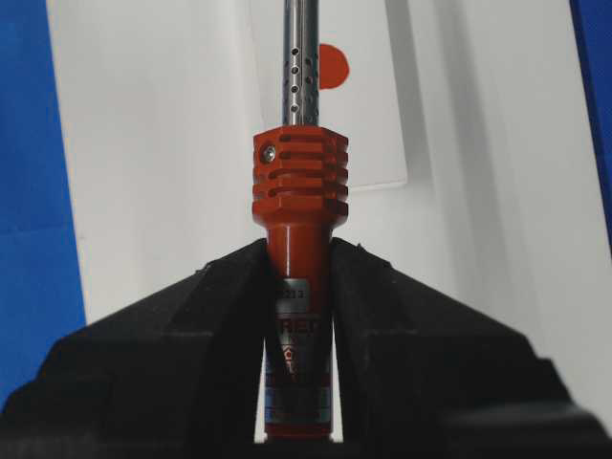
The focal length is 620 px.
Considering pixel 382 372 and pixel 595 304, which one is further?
pixel 595 304

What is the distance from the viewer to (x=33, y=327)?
0.263 m

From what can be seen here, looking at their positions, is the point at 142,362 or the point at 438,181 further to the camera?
the point at 438,181

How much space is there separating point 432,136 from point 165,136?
11.4cm

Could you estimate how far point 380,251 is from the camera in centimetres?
26.1

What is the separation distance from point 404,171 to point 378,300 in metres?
0.158

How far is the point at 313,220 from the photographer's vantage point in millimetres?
148

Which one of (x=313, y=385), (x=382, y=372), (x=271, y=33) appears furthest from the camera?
(x=271, y=33)

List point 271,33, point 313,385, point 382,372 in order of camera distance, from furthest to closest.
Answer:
point 271,33 → point 313,385 → point 382,372

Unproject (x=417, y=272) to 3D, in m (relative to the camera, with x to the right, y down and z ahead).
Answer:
(0.048, 0.014, 0.260)

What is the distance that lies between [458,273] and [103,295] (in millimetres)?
148

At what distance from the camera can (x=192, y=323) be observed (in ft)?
0.284

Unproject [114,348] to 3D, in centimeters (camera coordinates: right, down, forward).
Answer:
(-2.3, 1.4, 7.8)

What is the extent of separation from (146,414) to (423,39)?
9.46 inches

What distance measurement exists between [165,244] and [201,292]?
0.528 feet

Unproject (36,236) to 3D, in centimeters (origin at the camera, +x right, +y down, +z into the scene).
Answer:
(-11.3, -0.1, 26.6)

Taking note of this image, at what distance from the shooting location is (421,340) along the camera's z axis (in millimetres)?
80

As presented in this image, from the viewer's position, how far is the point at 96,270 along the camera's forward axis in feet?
0.849

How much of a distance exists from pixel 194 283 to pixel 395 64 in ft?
0.621

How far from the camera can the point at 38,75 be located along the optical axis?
10.61 inches

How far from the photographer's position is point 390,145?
0.823 ft

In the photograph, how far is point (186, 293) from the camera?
0.104m

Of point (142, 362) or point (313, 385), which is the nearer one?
point (142, 362)
